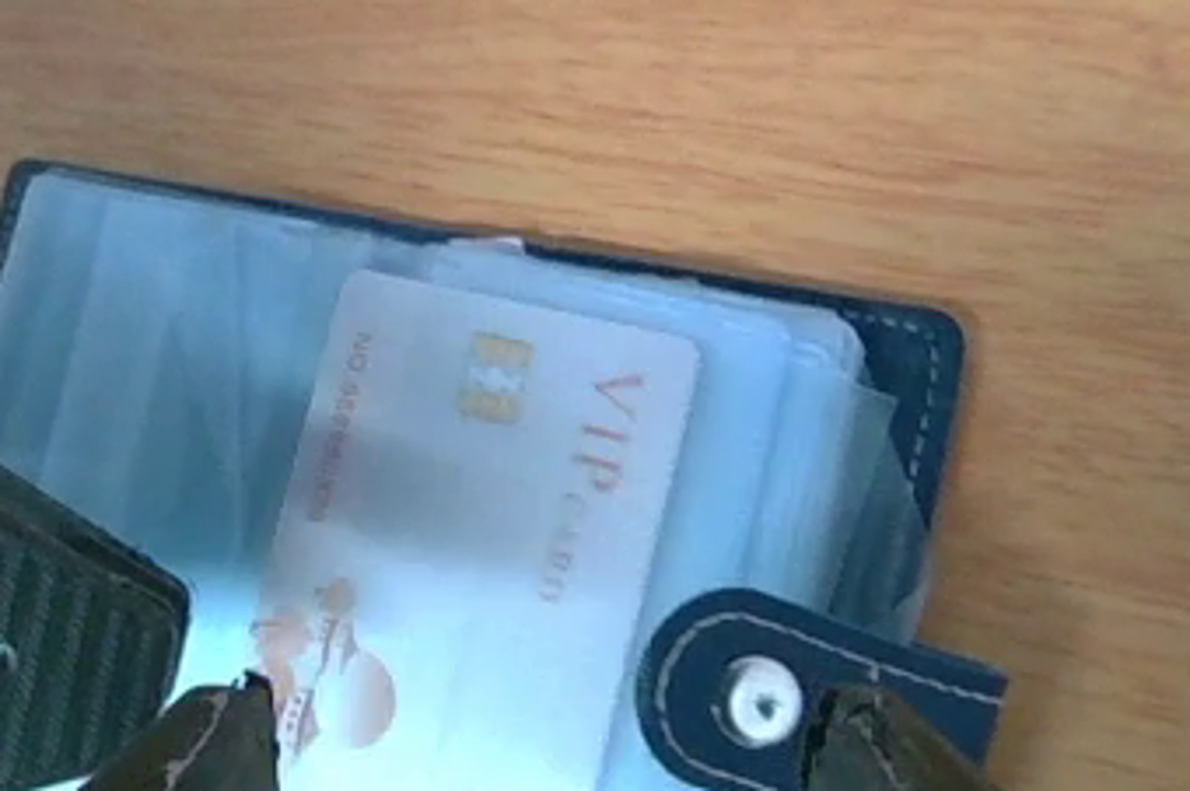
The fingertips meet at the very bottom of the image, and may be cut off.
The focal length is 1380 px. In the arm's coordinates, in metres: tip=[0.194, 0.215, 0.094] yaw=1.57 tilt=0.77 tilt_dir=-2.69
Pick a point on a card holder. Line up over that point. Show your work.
Card holder: pixel (145, 351)
Where the gripper would land: (737, 705)
Error right in the picture ~ -0.097 m
Error up in the picture ~ 0.047 m
Picture right, in the arm's axes = (cos(yaw), sin(yaw)) = (cos(1.57), sin(1.57)) = (0.001, 1.000)
Picture up, in the arm's axes = (-sin(yaw), cos(yaw)) = (-1.000, 0.001)
Move = error right * picture right + error up * picture up = -0.097 * (0.001, 1.000) + 0.047 * (-1.000, 0.001) = (-0.047, -0.097) m
New position = tip + move = (0.194, 0.215) + (-0.047, -0.097) = (0.147, 0.118) m
Distance to move = sqrt((-0.047)**2 + (-0.097)**2) = 0.108 m
Lined up already (within 0.02 m)? 0.108 >= 0.02, so no
